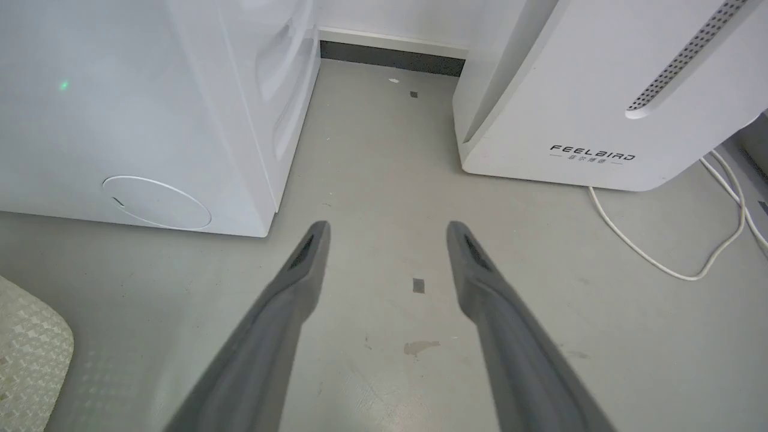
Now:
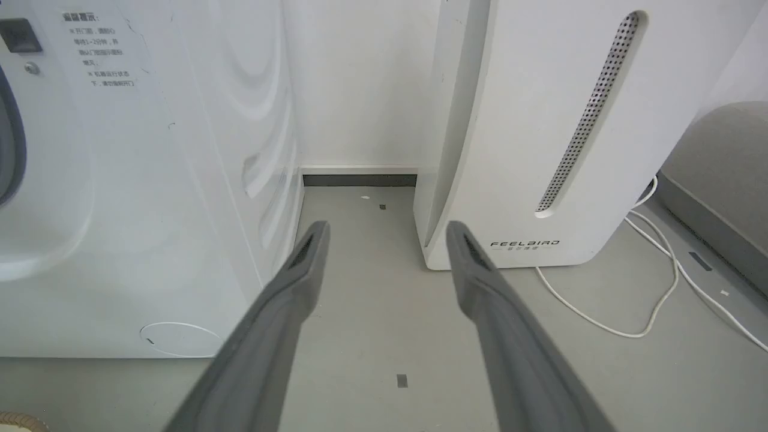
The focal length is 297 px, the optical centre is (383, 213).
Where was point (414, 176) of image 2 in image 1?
[461, 62]
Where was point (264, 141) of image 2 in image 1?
out of view
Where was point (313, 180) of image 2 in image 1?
[332, 49]
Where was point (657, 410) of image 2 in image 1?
[699, 360]
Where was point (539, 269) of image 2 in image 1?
[592, 189]
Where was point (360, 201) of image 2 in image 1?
[386, 84]
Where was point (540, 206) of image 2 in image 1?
[633, 103]
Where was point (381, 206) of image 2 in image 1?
[412, 94]
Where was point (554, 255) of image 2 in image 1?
[618, 175]
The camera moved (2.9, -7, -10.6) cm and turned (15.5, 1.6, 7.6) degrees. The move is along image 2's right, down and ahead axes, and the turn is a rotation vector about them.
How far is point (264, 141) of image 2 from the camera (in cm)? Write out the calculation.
In image 1: out of view, so can't triangulate
Depth: about 47.8 cm
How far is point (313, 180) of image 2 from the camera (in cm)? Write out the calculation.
In image 1: (332, 49)
Lens distortion: small
With the camera's turn undone = (332, 49) rotated by (-15.5, -1.6, -7.6) degrees = (315, 149)
Disparity in y = 149 - 180 = -31 px
Pixels from centre = 149 - 213 = -64 px
Depth = (focal length * move down - pixels from centre * move ahead) / disparity = (297 * (-7) - (-64) * (-10.6)) / (-31) = (-2079 - 678.4) / (-31) = -2757.4 / (-31) = 88.9 cm
